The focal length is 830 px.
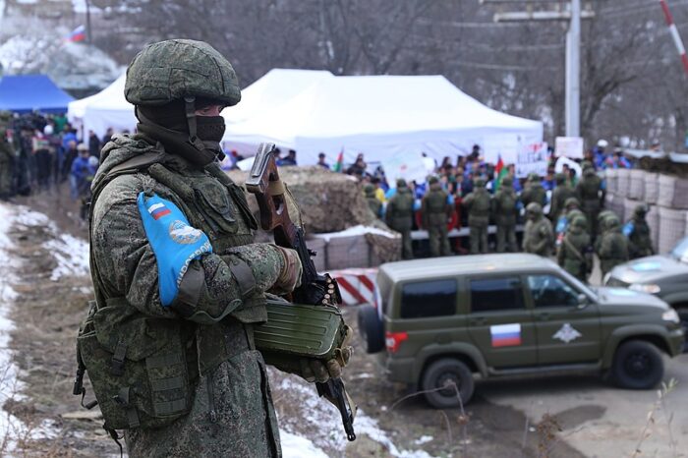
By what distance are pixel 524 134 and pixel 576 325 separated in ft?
38.2

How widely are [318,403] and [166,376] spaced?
512 centimetres

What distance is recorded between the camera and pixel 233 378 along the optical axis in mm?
2736

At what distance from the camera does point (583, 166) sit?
56.2ft

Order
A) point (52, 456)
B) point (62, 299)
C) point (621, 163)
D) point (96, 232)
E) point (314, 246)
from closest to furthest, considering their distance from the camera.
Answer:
point (96, 232), point (52, 456), point (62, 299), point (314, 246), point (621, 163)

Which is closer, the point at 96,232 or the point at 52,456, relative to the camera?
the point at 96,232

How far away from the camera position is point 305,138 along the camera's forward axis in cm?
1767

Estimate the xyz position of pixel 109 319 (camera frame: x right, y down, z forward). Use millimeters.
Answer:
(-736, 285, 2596)

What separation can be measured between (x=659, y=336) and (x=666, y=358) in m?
1.30

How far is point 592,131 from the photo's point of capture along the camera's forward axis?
37562mm

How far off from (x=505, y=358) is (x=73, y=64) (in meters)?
38.4

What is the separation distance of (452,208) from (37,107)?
1941cm

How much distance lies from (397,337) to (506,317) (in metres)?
1.17

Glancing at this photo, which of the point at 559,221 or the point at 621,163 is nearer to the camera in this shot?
the point at 559,221

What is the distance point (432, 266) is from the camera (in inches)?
351

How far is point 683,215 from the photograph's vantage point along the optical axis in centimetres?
1402

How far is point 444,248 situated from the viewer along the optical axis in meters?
15.5

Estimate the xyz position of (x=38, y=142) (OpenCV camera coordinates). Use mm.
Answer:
(-7001, -1996, 18969)

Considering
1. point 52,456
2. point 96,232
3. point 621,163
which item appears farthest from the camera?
point 621,163

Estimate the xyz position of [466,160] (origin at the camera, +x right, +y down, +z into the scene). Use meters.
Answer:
(2.77, -1.55, 18.73)

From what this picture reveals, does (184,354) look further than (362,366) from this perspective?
No

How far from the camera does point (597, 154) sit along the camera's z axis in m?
21.9

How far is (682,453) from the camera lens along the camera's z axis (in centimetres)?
705
